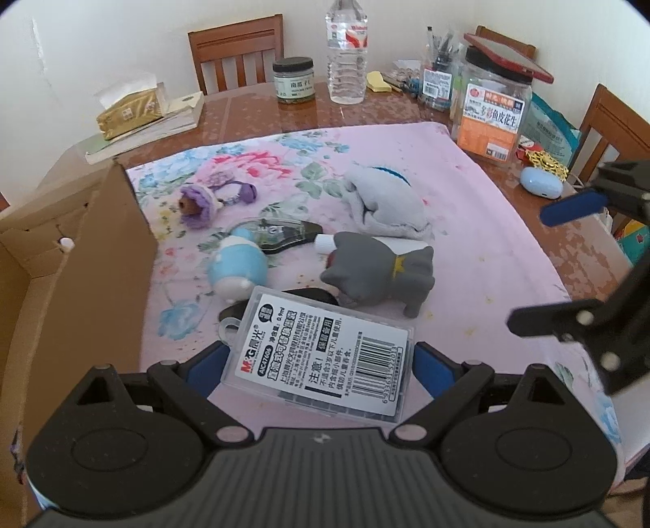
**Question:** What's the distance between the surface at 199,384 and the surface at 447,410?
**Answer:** 8.9 centimetres.

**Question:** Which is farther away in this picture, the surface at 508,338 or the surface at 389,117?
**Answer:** The surface at 389,117.

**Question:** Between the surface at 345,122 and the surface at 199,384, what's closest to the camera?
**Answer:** The surface at 199,384.

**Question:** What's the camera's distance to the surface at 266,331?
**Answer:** 14.1 centimetres.

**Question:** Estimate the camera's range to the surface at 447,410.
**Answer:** 6.7 centimetres.

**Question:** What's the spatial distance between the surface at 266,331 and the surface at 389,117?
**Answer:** 41.3 centimetres.

